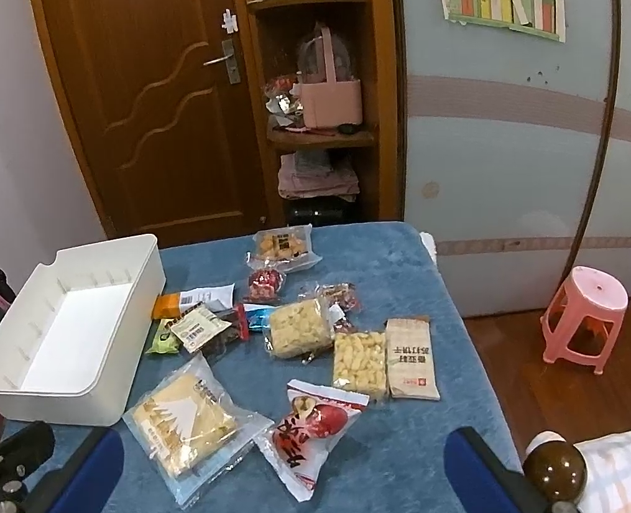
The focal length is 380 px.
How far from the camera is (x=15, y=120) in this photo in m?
1.04

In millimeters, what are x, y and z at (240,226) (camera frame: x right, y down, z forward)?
(-364, -153, 1839)

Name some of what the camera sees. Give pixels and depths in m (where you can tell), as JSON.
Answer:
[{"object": "brown cracker pack", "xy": [411, 360], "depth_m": 0.435}, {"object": "large clear bread pack", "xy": [187, 425]}, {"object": "red-and-white pack", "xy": [314, 425], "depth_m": 0.315}, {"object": "pink stool", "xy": [585, 319]}, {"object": "white plastic bin", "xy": [59, 382], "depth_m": 0.449}]

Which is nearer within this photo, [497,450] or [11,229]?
[497,450]

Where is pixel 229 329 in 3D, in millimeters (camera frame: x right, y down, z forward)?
(-112, 94, 480)

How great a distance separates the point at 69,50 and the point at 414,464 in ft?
6.04

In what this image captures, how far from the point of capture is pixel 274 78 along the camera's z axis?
56.18 inches

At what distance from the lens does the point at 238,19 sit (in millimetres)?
1276

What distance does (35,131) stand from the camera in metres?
1.18

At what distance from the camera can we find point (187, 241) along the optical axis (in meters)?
1.85

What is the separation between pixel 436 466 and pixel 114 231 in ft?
6.15

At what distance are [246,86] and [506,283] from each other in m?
1.28

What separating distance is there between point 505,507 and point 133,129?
1774mm

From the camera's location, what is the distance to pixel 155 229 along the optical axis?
5.886ft

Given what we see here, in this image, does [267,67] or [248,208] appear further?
[248,208]

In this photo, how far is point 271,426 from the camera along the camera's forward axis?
0.37m

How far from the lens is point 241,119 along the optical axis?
153.7 centimetres

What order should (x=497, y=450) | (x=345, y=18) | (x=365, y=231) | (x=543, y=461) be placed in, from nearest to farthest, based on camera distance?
1. (x=497, y=450)
2. (x=543, y=461)
3. (x=365, y=231)
4. (x=345, y=18)
